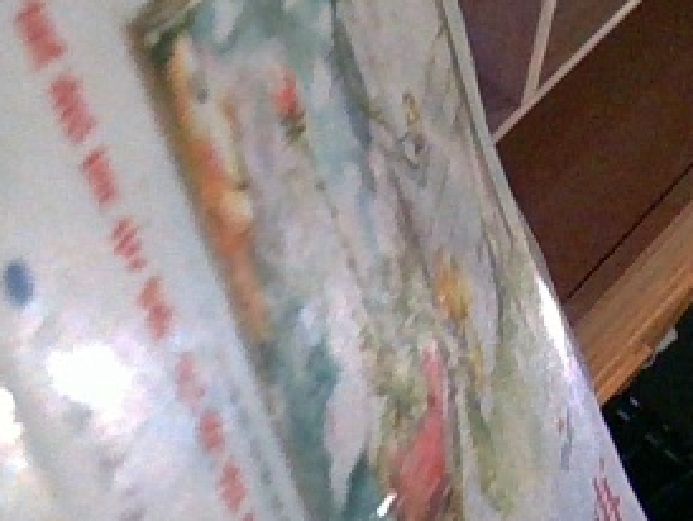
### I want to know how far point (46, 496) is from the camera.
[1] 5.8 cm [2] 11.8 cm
[1]

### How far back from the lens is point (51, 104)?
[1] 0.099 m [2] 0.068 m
[2]

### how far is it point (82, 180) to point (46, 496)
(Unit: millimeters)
22 mm.

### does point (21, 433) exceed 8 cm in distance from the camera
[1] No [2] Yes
[1]

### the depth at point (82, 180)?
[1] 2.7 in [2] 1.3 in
[1]

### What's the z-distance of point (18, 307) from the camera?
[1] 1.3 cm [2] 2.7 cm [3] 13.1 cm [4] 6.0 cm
[4]

